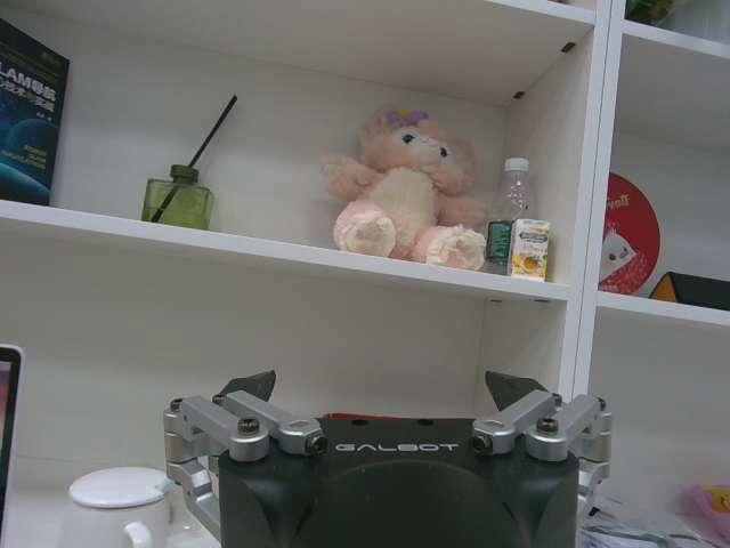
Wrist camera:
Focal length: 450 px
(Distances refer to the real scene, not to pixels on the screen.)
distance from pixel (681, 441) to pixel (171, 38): 1104 millimetres
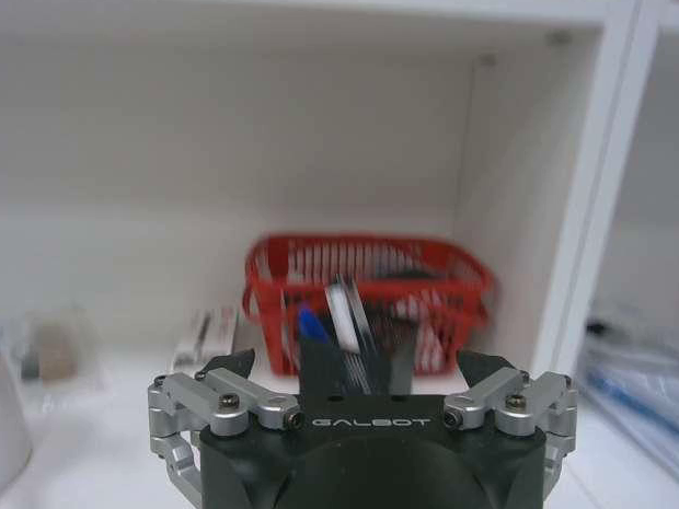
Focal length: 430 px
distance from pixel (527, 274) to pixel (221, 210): 363 millimetres
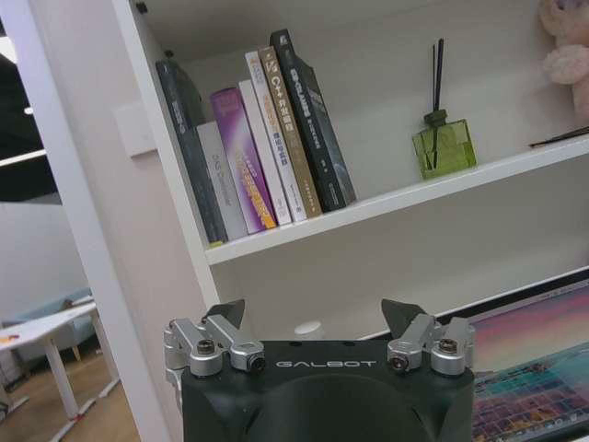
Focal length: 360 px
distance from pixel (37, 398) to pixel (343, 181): 4088 millimetres
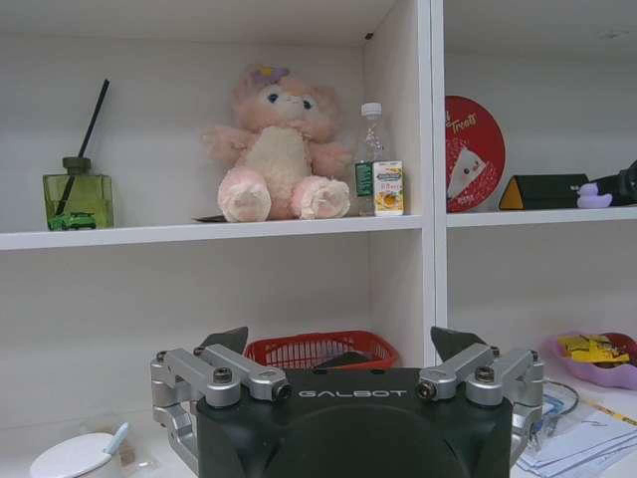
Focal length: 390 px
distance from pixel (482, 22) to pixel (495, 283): 510 millimetres
